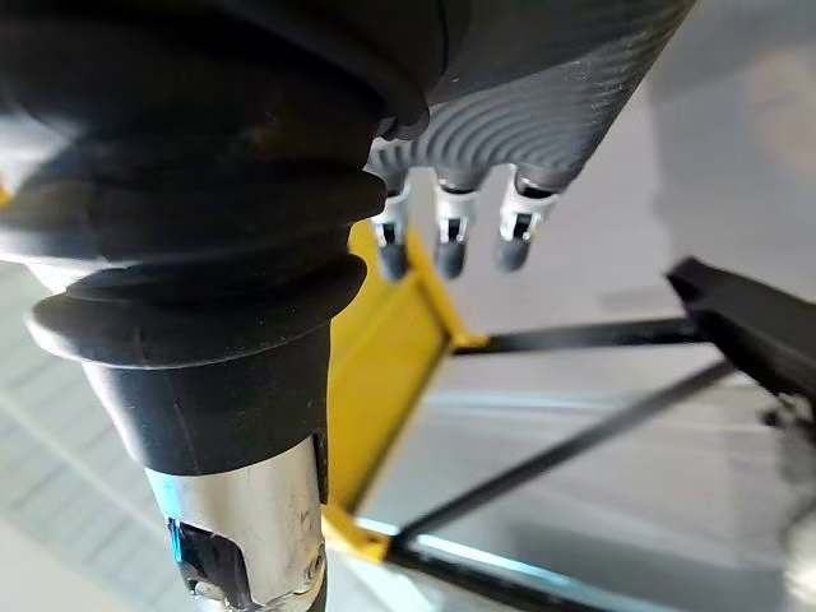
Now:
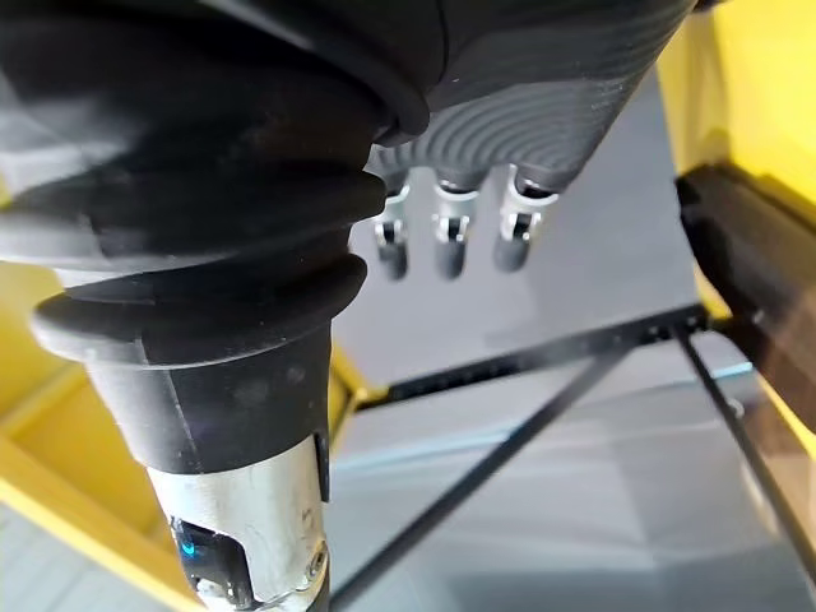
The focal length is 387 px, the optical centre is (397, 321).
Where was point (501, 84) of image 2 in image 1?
on the gripper
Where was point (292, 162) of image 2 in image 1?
on the gripper
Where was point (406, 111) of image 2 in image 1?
on the gripper
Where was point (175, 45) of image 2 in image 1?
on the gripper
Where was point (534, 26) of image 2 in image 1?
on the gripper
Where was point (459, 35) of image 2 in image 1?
on the gripper
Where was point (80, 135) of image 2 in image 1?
on the gripper
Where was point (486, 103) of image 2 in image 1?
on the gripper
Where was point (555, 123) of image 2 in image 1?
on the gripper
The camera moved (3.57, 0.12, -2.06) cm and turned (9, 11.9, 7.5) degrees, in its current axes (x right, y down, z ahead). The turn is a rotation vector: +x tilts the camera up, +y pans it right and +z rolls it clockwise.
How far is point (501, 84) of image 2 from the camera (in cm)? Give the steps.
In image 1: it moves with the camera, so can't triangulate
Estimated depth ≈ 7.5 cm
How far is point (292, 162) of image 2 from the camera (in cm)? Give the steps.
In image 1: it moves with the camera, so can't triangulate
Estimated depth ≈ 5.5 cm
